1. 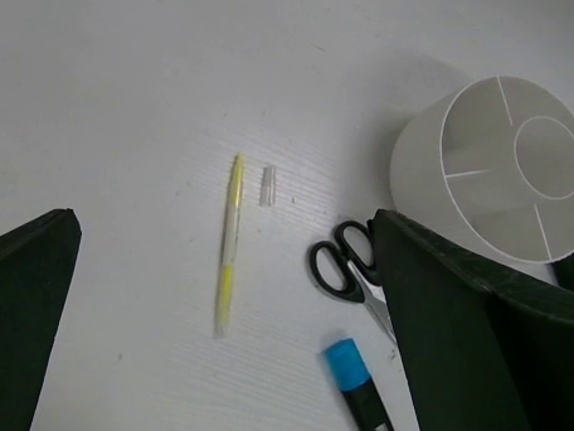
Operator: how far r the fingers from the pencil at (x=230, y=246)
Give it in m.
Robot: That's about 0.248 m.
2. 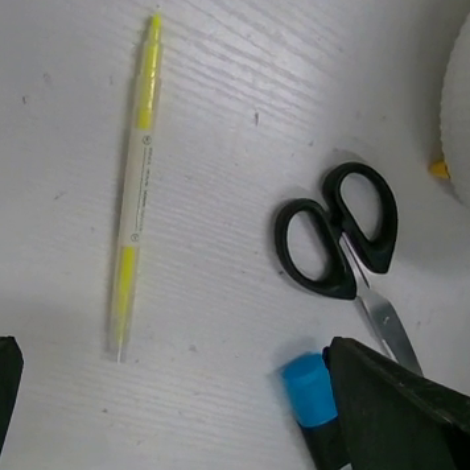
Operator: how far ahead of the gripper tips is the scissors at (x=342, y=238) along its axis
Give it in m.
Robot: Around 0.095 m forward.
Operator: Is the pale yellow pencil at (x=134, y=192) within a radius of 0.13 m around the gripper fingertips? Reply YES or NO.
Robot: YES
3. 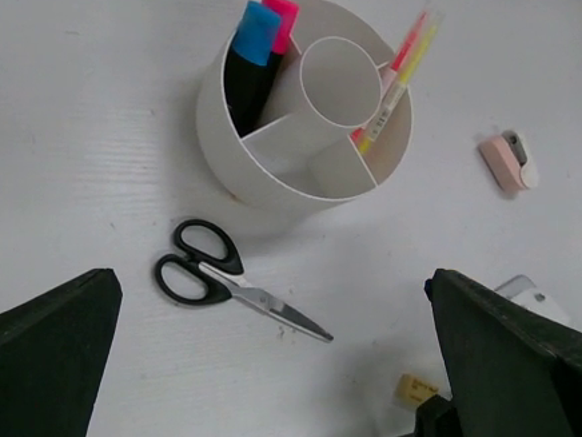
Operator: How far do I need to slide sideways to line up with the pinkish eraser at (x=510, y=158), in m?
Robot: 0.225 m right, roughly.
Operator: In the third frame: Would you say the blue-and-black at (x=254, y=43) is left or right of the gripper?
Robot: From what I can see, left.
